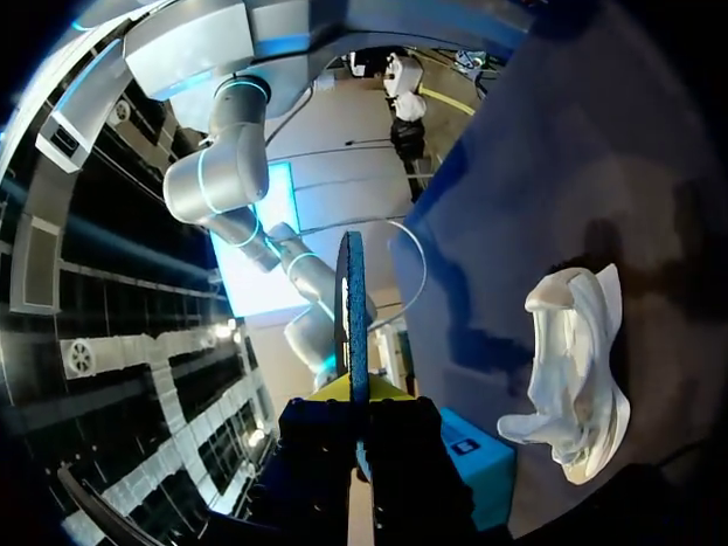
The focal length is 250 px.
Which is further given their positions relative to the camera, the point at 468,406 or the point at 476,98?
the point at 476,98

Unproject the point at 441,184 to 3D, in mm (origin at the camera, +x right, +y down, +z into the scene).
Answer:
(183, -212, 543)

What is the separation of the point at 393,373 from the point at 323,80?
2956mm

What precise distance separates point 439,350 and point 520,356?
0.367 meters

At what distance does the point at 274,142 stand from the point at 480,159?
2.377 m

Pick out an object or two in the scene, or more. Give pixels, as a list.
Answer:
- shoe (576, 372)
- insole (351, 310)

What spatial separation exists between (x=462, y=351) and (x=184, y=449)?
19.425ft

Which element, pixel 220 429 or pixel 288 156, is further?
pixel 220 429

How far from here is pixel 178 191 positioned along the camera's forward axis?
0.292m

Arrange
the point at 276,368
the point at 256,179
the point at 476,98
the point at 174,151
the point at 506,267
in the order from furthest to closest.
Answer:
the point at 174,151
the point at 276,368
the point at 476,98
the point at 506,267
the point at 256,179

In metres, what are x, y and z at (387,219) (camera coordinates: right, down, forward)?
(0.219, -0.505, 2.278)

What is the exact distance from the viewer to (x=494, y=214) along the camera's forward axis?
38.0 centimetres

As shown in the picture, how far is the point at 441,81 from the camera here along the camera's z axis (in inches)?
57.52

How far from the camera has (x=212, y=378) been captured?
5.055 m

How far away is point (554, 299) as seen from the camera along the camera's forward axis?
0.557ft

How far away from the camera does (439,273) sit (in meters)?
0.638

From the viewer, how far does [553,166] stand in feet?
0.750

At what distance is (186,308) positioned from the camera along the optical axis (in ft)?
15.526
